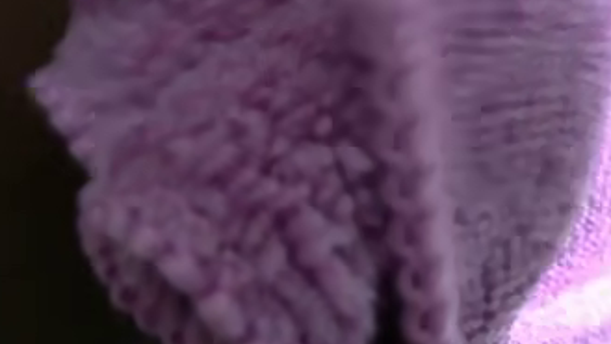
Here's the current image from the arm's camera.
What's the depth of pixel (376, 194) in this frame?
The depth is 7.4 cm.
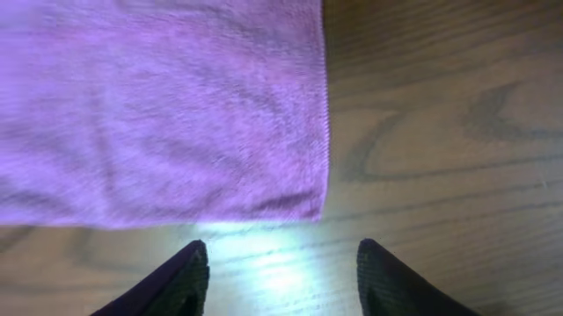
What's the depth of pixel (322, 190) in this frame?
The depth is 21.3 cm.
